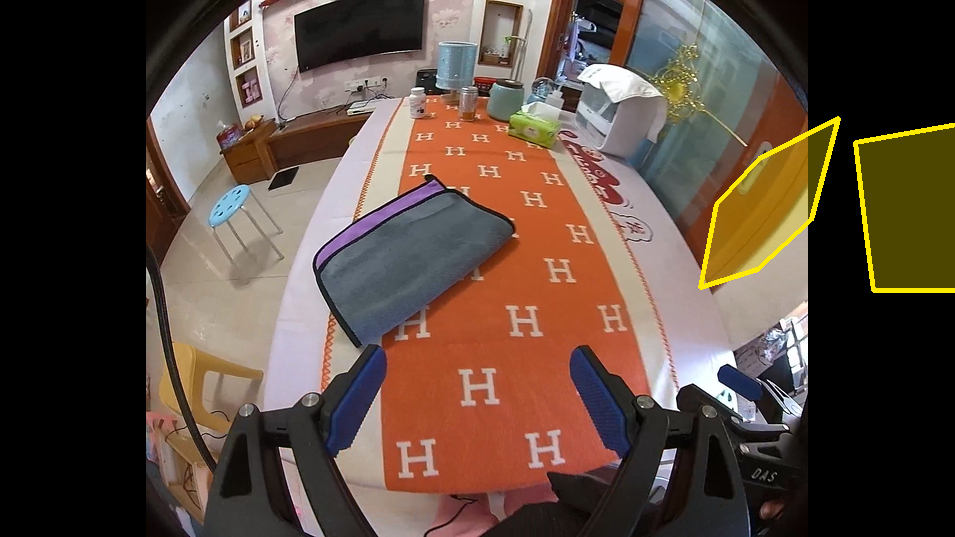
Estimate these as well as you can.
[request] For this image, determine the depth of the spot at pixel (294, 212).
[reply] 140.9cm
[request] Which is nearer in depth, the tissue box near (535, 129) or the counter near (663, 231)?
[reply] the counter
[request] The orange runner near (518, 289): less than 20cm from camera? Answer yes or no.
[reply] no
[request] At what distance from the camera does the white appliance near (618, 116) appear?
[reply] 53.9cm
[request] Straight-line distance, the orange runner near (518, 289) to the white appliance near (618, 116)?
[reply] 62.7cm
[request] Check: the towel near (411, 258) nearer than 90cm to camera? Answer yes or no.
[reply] yes
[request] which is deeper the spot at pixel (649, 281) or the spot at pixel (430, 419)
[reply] the spot at pixel (649, 281)
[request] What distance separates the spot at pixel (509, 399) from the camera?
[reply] 28.0cm
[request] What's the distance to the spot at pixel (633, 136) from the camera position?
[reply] 59.5cm
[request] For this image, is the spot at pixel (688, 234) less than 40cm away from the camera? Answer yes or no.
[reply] no
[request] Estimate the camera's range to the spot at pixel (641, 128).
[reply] 56.3cm
